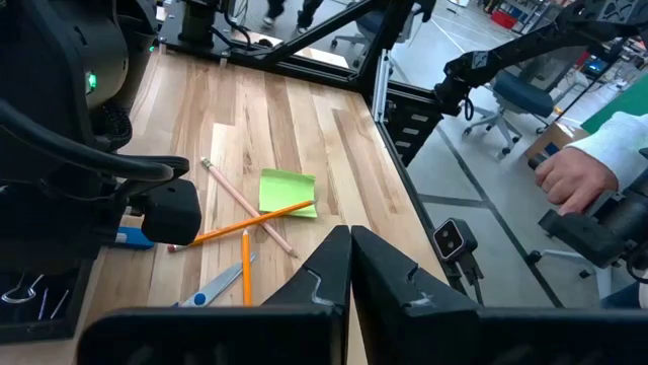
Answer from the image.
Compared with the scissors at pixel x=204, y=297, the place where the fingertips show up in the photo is higher.
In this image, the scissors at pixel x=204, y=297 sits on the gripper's left.
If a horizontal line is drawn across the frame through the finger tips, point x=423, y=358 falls below it.
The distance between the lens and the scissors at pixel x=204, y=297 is 309 mm.
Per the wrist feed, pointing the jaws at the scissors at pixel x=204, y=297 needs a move down.
